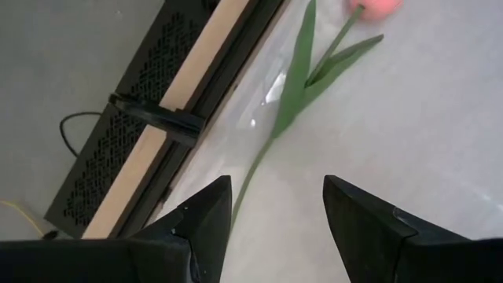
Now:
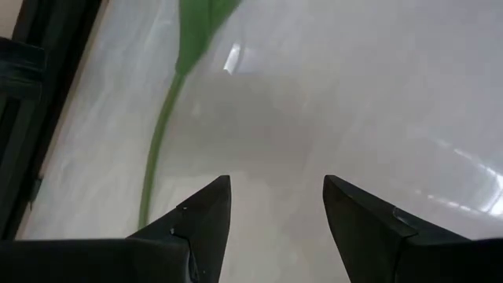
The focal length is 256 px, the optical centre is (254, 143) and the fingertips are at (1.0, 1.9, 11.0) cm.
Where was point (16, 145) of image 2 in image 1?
[169, 168]
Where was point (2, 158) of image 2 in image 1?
[159, 175]
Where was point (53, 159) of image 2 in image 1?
[182, 178]
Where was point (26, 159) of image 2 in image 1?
[170, 177]
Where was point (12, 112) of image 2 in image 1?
[173, 149]
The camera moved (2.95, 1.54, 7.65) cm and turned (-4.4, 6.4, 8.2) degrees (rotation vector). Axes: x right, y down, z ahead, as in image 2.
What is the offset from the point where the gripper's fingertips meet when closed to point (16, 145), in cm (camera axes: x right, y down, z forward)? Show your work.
Match in image 1: (169, 168)
Lens distortion: small
Without the rotation = (169, 168) rotated by (4.4, -6.4, -8.2) degrees = (140, 163)
Shift in x = 140 - 16 = 124 px
Pixels from centre = 140 - 254 = -114 px
Depth = (focal length · move right - pixels from centre · move ahead) / shift = (256 · 2.95 - (-114) · 7.65) / 124 = (755.2 - (-872.1)) / 124 = 1627.3 / 124 = 13.1 cm
Right of the camera = (x - centre x) · depth / focal length = (16 - 254) · 13.1 / 256 = -12.2 cm
Down from the camera = (y - centre y) · depth / focal length = (145 - 143) · 13.1 / 256 = 0.1 cm
From the fingertips = (right, down, depth) - fingertips = (-12.2, 0.1, 13.1) - (1.0, 1.9, 11.0) = (-13.2, -1.8, 2.1) cm
Between the fingers? no
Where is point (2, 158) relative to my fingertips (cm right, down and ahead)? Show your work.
Match in image 1: (159, 175)
Lens distortion: small
Without the rotation = (159, 175) rotated by (4.4, -6.4, -8.2) degrees = (130, 172)
Shift in x = 130 - 2 = 128 px
Pixels from centre = 130 - 254 = -124 px
Depth = (focal length · move right - pixels from centre · move ahead) / shift = (256 · 2.95 - (-124) · 7.65) / 128 = (755.2 - (-948.6)) / 128 = 1703.8 / 128 = 13.3 cm
Right of the camera ≈ -13.3 cm
Down from the camera ≈ 0.8 cm
From the fingertips = (right, down, depth) - fingertips = (-13.3, 0.8, 13.3) - (1.0, 1.9, 11.0) = (-14.3, -1.1, 2.3) cm
Between the fingers? no
